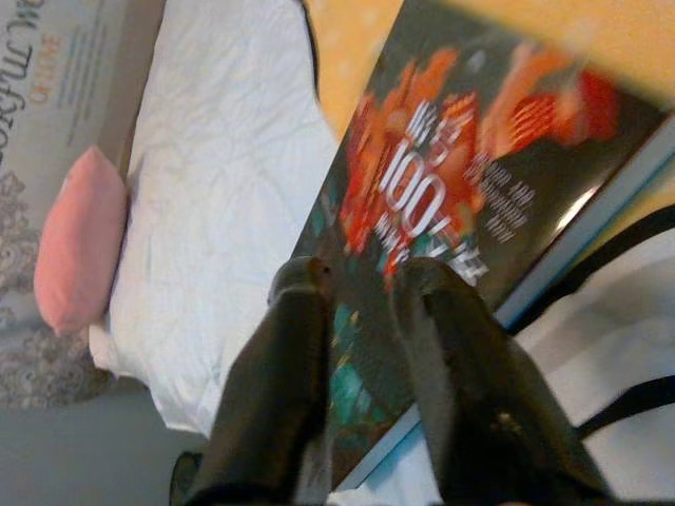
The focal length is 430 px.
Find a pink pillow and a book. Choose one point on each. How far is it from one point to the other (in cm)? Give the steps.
Pink pillow: at (82, 232), depth: about 84.6 cm
Book: at (490, 152), depth: about 13.3 cm
Difference across the image: about 55.8 cm
Depth difference = 84.6 - 13.3 = 71.3 cm
Distance = sqrt(difference across the image^2 + depth difference^2) = sqrt(55.8^2 + 71.3^2) = 90.5 cm
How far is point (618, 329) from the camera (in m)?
0.103
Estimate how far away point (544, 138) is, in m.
0.116
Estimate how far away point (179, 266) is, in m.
0.543
